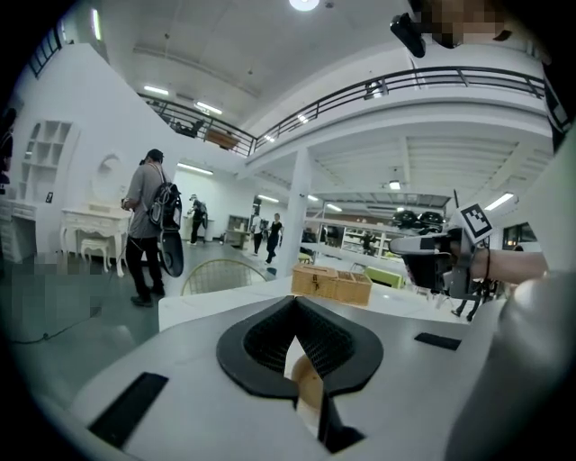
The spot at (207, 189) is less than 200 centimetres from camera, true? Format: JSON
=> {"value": false}
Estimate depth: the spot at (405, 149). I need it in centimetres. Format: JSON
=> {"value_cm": 152.0}
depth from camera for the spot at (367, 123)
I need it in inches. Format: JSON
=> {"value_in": 54.0}
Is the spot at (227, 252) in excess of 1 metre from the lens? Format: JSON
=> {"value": true}
